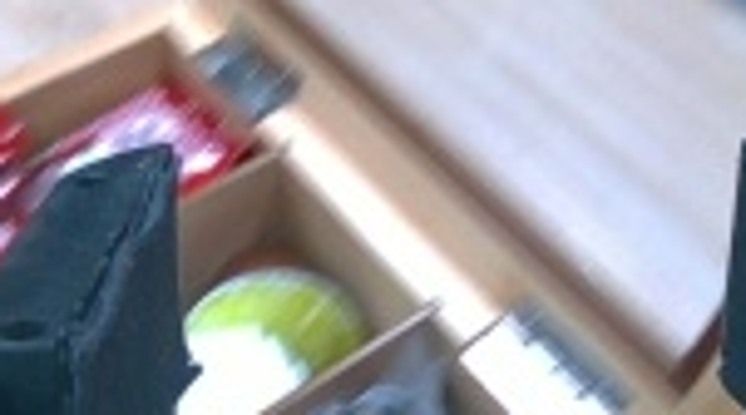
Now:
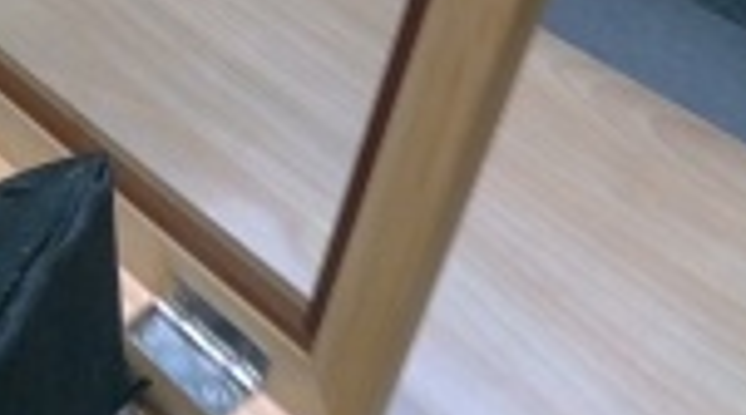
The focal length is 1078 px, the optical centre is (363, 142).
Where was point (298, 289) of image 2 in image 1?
[674, 332]
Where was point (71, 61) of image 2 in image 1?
[417, 59]
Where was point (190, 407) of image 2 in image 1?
out of view
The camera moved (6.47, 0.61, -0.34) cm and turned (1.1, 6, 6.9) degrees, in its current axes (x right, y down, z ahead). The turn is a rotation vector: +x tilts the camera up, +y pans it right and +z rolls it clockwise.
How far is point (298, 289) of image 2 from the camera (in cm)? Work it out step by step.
Same point in image 1: (674, 332)
Lens distortion: small
Corrected for the turn = (674, 332) rotated by (-1.1, -6, -6.9) degrees = (577, 317)
Disparity in x = 577 - 298 = 279 px
Pixels from centre = 577 - 363 = 214 px
Depth = (focal length · move right - pixels from centre · move ahead) / disparity = (1078 · 6.47 - 214 · (-0.34)) / 279 = (6974.66 - (-72.76)) / 279 = 7047.42 / 279 = 25.3 cm
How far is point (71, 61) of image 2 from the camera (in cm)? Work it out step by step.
Same point in image 1: (417, 59)
Lens distortion: small
Corrected for the turn = (417, 59) rotated by (-1.1, -6, -6.9) degrees = (295, 81)
Disparity in x = 295 - 71 = 224 px
Pixels from centre = 295 - 363 = -68 px
Depth = (focal length · move right - pixels from centre · move ahead) / disparity = (1078 · 6.47 - (-68) · (-0.34)) / 224 = (6974.66 - 23.12) / 224 = 6951.54 / 224 = 31.0 cm
